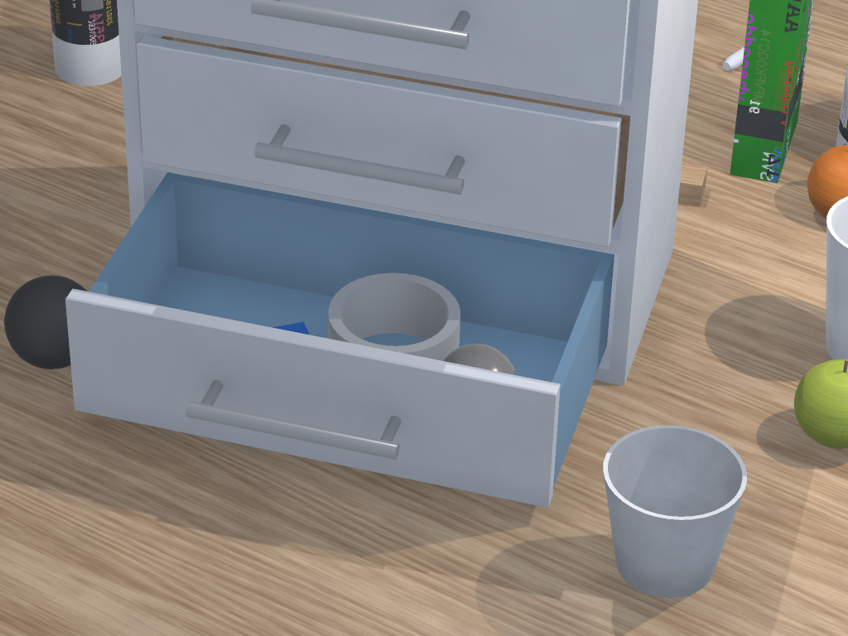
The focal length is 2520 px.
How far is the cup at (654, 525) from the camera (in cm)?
163.1
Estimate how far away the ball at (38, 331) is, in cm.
176.4
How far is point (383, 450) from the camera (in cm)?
163.7
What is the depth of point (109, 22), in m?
2.071
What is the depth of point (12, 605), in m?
1.610
